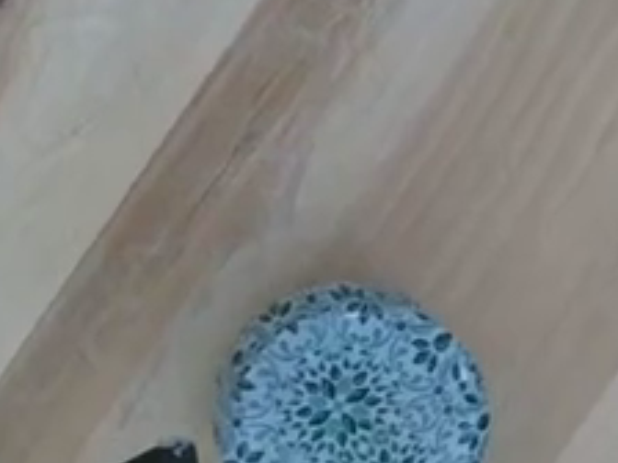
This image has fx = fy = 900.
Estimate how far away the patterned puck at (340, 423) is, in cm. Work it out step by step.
True size ~ 6.2 cm
Edge pixels: (219, 423), (489, 423)
Apparent size = 489 - 219 = 270 px
Depth = focal length * true size / apparent size = 900 * 6.2 / 270 = 20.7 cm
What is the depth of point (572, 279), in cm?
25.2
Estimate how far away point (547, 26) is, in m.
0.233
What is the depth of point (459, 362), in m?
0.203
